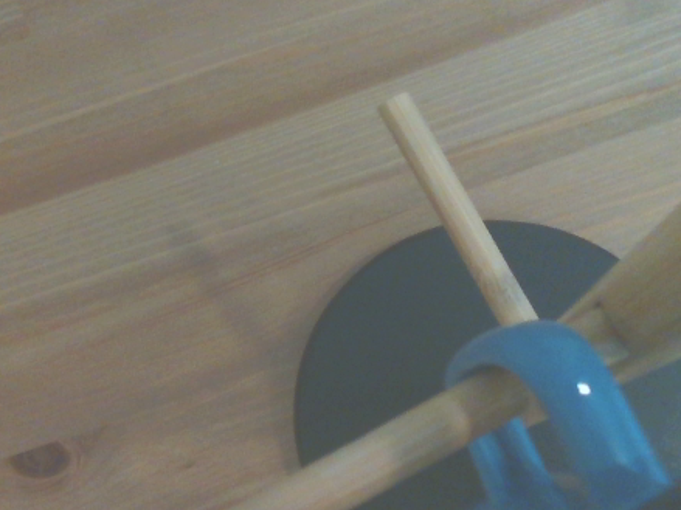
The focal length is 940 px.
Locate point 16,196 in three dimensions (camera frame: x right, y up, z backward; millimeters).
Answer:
(-145, 27, -414)

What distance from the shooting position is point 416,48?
0.422m

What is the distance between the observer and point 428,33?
1.389 feet

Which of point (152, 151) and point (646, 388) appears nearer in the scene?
point (646, 388)

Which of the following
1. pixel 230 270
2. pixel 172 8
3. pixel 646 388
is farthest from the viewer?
pixel 172 8

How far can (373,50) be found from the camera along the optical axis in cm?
42.3

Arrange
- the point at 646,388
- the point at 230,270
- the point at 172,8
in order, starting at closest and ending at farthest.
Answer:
the point at 646,388, the point at 230,270, the point at 172,8

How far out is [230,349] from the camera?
0.392 metres

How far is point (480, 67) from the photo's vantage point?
0.418 metres

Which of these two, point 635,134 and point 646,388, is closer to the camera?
point 646,388

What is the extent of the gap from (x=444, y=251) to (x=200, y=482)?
138mm

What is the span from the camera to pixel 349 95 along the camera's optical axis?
418 mm

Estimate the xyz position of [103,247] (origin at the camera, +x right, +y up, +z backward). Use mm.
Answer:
(-104, 3, -406)

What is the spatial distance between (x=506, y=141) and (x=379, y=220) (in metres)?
0.064

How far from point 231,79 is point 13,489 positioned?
0.201m

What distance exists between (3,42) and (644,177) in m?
0.292

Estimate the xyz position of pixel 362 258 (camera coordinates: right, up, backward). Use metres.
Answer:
(0.009, -0.001, -0.399)

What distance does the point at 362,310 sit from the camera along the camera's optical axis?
38.5 cm

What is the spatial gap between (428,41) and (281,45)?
0.065 m

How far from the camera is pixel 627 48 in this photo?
41.7 centimetres

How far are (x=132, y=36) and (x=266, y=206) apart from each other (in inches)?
4.11

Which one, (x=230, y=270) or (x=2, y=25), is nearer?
(x=230, y=270)

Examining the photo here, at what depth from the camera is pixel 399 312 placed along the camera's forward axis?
0.384 meters
